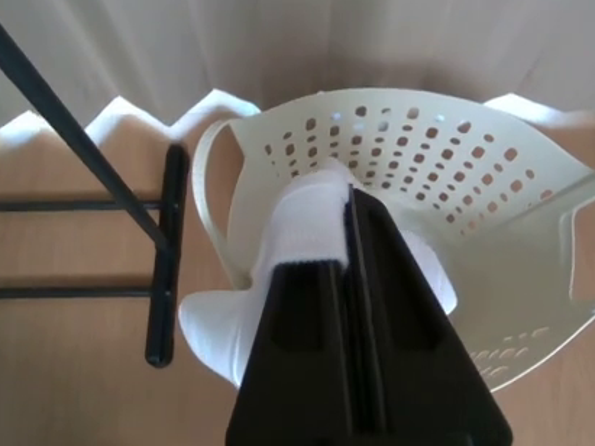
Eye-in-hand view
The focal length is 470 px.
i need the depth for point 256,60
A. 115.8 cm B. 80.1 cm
B.
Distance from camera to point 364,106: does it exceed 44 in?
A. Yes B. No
B.
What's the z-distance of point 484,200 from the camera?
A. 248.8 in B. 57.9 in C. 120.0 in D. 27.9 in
D.
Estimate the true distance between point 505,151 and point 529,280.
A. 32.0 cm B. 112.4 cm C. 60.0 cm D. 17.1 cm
D.
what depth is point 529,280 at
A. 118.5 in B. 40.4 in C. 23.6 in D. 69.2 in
C.
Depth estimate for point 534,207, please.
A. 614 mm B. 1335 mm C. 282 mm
A.
